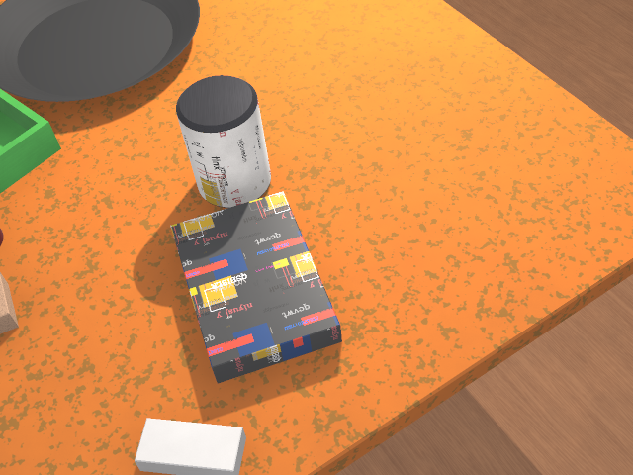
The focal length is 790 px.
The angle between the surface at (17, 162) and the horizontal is 90°.
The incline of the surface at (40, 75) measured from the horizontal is 0°.
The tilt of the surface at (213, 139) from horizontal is 90°.
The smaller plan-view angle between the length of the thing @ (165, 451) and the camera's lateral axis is 8°.
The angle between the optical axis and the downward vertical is 39°.
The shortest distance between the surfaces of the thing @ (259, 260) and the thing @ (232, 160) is 1.7 centimetres.
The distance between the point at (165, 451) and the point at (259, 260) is 18.3 centimetres.
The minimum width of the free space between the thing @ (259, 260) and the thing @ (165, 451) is 4.4 centimetres.
